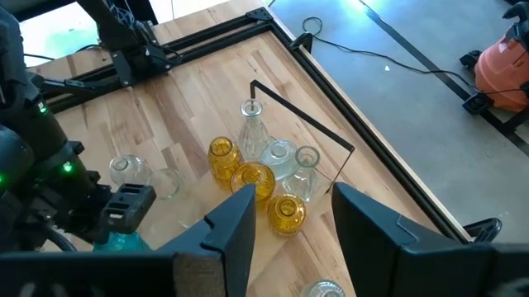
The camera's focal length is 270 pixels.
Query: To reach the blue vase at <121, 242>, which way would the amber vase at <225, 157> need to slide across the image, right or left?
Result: left
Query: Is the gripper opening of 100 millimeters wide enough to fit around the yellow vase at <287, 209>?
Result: Yep
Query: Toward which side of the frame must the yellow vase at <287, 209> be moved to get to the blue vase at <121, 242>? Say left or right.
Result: left
